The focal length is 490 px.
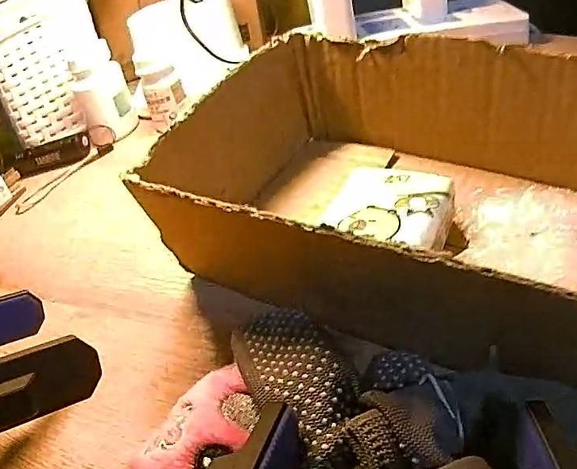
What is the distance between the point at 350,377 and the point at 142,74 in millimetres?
276

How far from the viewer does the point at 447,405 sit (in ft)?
0.392

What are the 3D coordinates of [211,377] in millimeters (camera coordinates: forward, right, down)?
(146, -25, 43)

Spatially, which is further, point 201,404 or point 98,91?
point 98,91

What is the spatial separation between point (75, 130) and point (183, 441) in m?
0.339

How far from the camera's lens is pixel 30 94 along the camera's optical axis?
1.161 feet

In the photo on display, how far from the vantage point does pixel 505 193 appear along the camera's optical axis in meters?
0.168

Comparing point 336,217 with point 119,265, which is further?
point 119,265

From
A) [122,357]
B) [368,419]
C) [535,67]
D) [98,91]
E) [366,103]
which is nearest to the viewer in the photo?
[368,419]

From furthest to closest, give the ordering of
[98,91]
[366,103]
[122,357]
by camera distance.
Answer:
[98,91]
[366,103]
[122,357]

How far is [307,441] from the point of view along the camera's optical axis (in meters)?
0.115

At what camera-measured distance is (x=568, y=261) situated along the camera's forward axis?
0.135 m

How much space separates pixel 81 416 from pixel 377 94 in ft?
0.674

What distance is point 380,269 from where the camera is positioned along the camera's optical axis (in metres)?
0.129

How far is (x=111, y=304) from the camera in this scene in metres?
0.232

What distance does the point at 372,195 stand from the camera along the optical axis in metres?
0.194

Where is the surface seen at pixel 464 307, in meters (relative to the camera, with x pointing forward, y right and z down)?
(0.121, 0.046, 0.019)

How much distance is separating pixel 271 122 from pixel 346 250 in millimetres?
141

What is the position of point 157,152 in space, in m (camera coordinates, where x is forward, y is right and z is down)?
(0.197, -0.055, -0.034)

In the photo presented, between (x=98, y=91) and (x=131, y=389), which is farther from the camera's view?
(x=98, y=91)

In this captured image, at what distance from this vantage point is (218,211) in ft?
0.498

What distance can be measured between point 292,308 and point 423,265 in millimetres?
85

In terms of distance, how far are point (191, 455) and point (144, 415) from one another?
65mm
